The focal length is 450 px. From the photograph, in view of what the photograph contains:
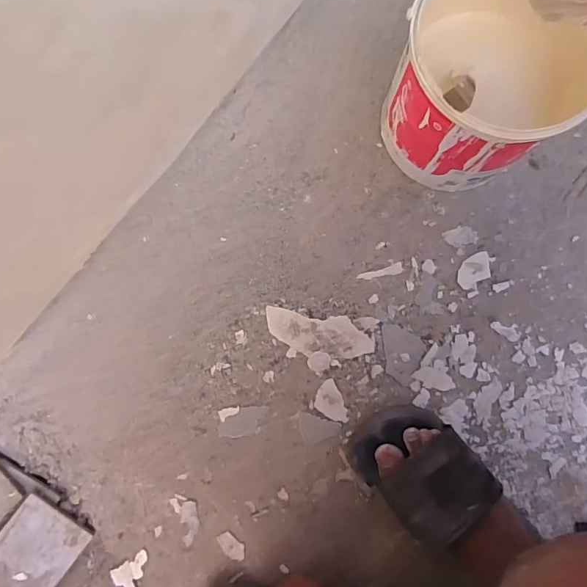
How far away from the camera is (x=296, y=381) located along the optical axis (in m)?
0.54

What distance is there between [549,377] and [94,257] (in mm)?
566

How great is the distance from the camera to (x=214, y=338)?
54.6 cm

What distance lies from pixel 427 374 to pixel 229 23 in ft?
1.47

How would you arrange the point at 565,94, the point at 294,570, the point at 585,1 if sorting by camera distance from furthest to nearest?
the point at 294,570
the point at 565,94
the point at 585,1

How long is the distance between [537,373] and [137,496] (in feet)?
1.62

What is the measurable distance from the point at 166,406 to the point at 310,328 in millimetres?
191

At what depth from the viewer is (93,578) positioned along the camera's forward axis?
0.56m

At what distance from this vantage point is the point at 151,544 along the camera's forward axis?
21.74 inches

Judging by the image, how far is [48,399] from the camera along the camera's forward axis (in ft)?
1.79

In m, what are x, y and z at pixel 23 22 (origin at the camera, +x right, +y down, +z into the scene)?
(-0.177, -0.179, 0.285)

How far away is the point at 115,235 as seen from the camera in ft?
1.80

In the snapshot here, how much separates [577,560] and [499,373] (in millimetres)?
391

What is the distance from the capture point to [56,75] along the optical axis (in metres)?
0.33

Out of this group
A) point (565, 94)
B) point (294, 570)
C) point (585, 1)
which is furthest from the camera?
point (294, 570)

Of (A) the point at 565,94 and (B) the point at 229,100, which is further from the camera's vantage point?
(B) the point at 229,100

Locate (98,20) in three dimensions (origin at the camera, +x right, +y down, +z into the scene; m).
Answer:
(-0.144, -0.203, 0.320)

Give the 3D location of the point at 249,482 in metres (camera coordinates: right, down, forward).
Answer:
(-0.049, 0.214, 0.534)

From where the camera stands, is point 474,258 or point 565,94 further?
point 474,258

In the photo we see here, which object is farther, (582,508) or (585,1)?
(582,508)

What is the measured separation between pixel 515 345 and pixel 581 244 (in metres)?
0.15

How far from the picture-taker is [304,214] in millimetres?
552

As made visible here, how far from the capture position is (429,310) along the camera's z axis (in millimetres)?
541
